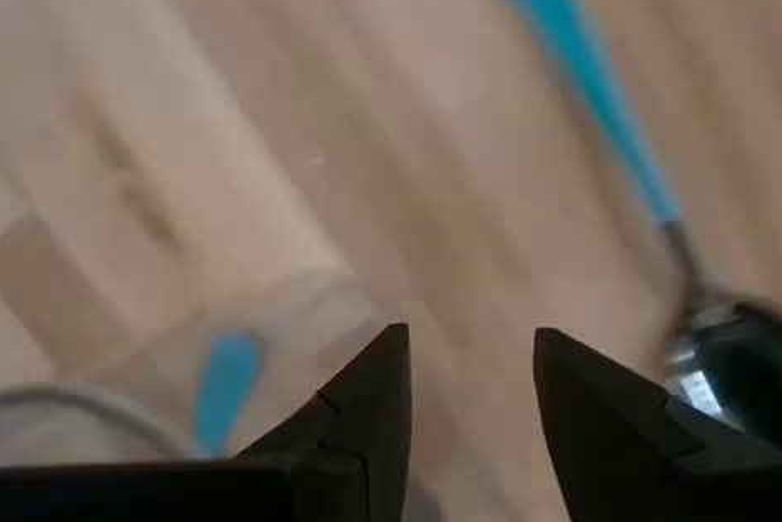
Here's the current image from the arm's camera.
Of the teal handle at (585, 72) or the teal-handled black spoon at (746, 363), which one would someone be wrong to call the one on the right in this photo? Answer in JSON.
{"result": "the teal handle"}
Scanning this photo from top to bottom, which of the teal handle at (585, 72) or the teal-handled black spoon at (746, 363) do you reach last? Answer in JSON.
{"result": "the teal-handled black spoon"}
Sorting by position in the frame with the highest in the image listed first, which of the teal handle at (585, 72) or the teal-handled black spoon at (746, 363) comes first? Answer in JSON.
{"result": "the teal handle"}
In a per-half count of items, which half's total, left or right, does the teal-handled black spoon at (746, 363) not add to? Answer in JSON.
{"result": "left"}
